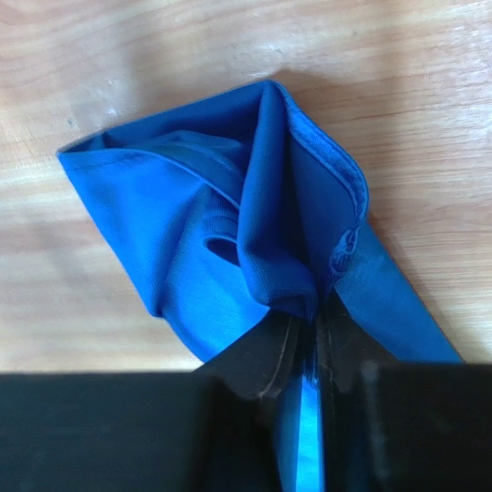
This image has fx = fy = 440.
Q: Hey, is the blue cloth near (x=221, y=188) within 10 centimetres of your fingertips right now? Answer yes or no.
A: yes
